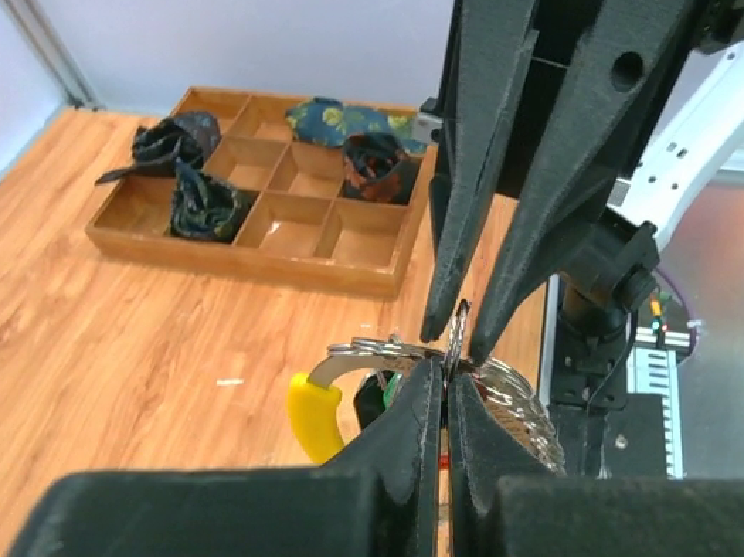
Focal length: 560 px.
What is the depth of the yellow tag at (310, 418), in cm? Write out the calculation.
Actual span: about 1.6 cm
Edge pixels: (290, 419), (336, 417)
Span in pixels = sqrt((336 - 290)^2 + (419 - 417)^2) = 46 px
Distance from the camera = focal length * actual span / span in pixels = 560 * 1.6 / 46 = 19.5 cm
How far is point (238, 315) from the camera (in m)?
0.583
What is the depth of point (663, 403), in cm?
51.7
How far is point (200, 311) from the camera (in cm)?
58.8
